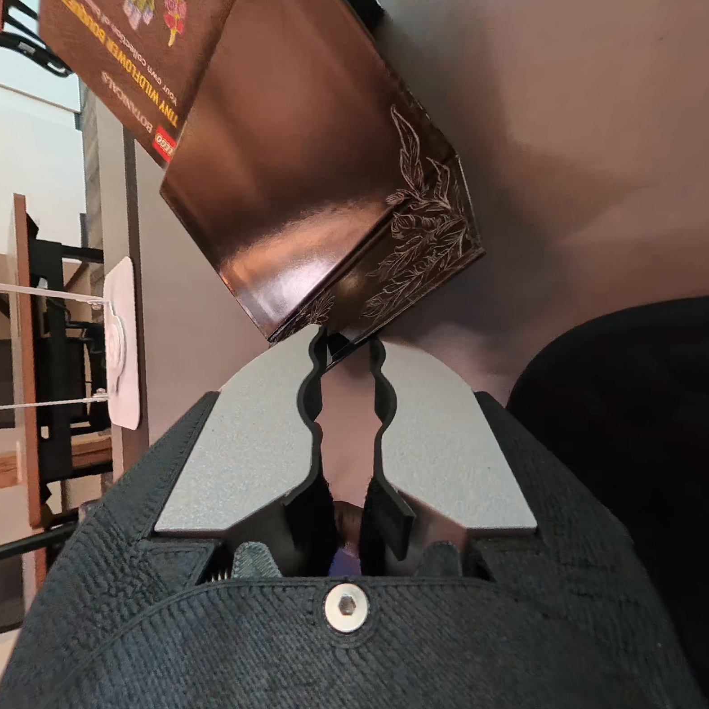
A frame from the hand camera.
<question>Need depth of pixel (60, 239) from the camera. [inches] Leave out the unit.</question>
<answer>150.2</answer>
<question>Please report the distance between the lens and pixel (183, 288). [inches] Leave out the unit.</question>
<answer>13.7</answer>
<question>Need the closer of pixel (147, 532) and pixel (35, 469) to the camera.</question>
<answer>pixel (147, 532)</answer>
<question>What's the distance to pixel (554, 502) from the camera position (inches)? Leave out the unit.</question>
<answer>2.6</answer>
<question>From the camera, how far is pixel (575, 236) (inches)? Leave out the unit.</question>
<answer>4.6</answer>
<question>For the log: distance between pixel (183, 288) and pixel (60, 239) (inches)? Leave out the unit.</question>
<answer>185.3</answer>
